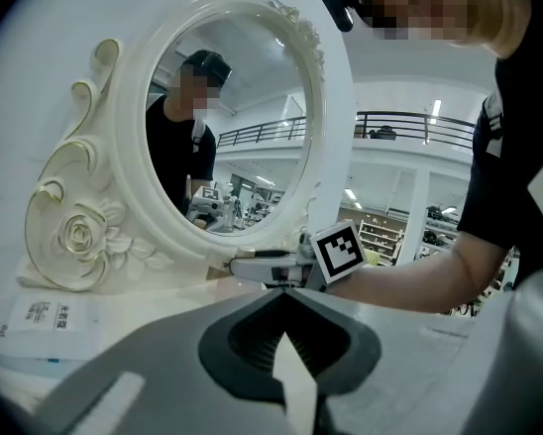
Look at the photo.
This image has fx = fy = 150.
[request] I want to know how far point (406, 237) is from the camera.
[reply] around 189.9cm
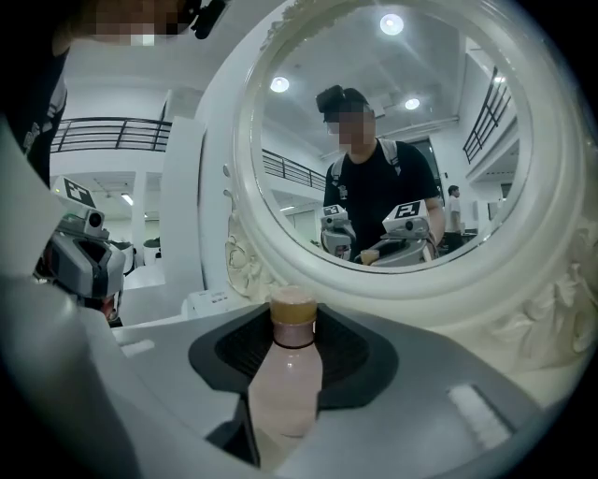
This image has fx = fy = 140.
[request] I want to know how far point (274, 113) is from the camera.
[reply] around 251.0cm
